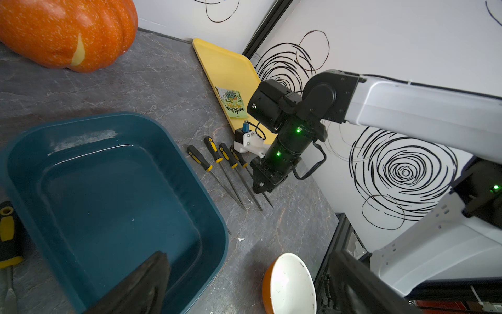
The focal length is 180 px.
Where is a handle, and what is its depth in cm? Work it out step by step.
Location: (194, 153)
Opposite edges: (188, 146), (210, 170)
Size in pixels = √((210 - 188)² + (170 - 146)²) = 33 px
True size ≈ 6.3 cm
Distance = focal length × true size / size in pixels = 180 × 6.3 / 33 = 34.4 cm
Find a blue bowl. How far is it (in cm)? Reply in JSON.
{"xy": [110, 198], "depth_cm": 24.4}
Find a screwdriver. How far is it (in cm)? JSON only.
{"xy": [223, 148], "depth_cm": 41.0}
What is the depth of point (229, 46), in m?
0.688
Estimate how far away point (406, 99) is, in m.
0.211
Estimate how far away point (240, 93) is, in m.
0.577
